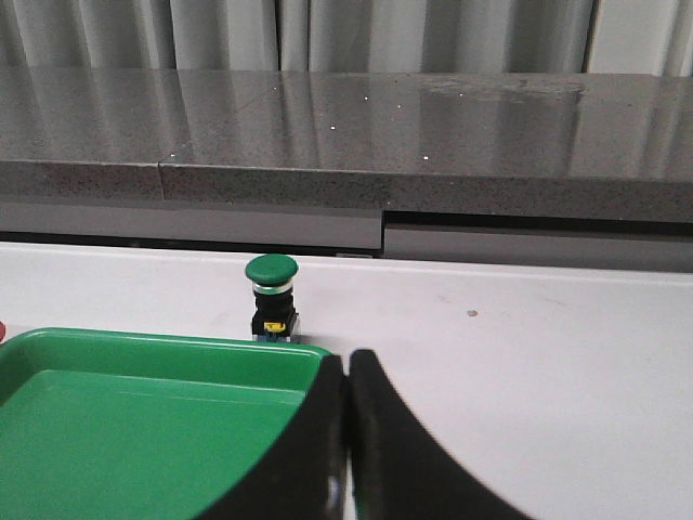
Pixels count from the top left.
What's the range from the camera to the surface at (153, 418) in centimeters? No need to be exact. It's about 36cm away.
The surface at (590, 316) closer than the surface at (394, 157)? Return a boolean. true
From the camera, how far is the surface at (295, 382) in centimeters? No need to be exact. The surface at (295, 382) sits about 38cm away.
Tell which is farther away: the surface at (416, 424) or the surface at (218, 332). the surface at (218, 332)
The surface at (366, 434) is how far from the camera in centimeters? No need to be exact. Maybe 8cm.
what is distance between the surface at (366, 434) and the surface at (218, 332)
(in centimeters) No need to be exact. Straight line: 38cm.
